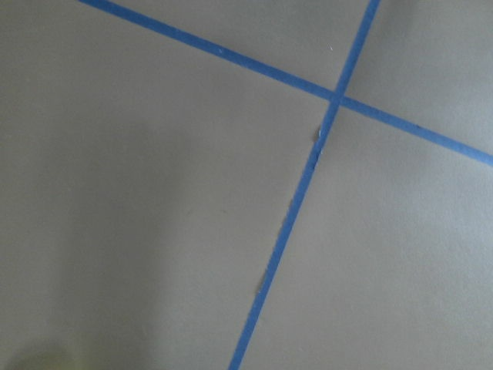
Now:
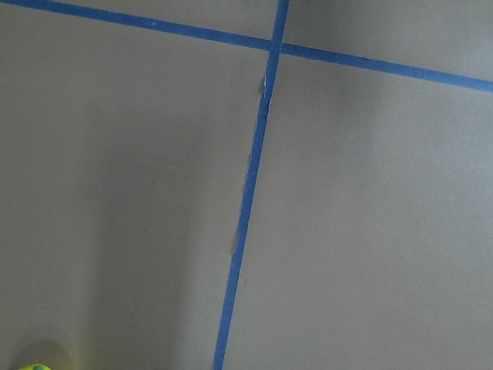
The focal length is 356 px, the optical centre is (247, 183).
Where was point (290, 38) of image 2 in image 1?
[353, 92]
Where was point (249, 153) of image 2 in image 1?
[292, 198]
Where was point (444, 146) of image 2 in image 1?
[473, 224]
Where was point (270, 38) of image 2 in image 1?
[333, 89]
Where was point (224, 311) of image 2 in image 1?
[237, 349]
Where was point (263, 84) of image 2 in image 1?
[318, 133]
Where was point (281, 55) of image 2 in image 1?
[340, 107]
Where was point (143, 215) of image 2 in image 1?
[174, 242]
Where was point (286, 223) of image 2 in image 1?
[314, 272]
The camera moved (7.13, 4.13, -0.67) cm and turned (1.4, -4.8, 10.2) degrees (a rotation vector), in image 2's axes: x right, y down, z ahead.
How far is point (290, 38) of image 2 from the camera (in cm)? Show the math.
Match in image 1: (353, 92)
Lens distortion: small
Without the rotation = (353, 92) rotated by (-1.4, 4.8, -10.2) degrees = (368, 79)
Disparity in x = 368 − 290 = 78 px
Pixels from centre = 368 − 247 = 121 px
Depth = (focal length × move right − pixels from centre × move ahead) / disparity = (356 × 7.13 − 121 × (-0.67)) / 78 = (2538.28 − (-81.07)) / 78 = 2619.35 / 78 = 33.6 cm
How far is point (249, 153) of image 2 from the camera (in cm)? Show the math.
Match in image 1: (292, 198)
Lens distortion: small
Without the rotation = (292, 198) rotated by (-1.4, 4.8, -10.2) degrees = (325, 196)
Disparity in x = 325 − 249 = 76 px
Pixels from centre = 325 − 247 = 78 px
Depth = (focal length × move right − pixels from centre × move ahead) / disparity = (356 × 7.13 − 78 × (-0.67)) / 76 = (2538.28 − (-52.26)) / 76 = 2590.54 / 76 = 34.1 cm
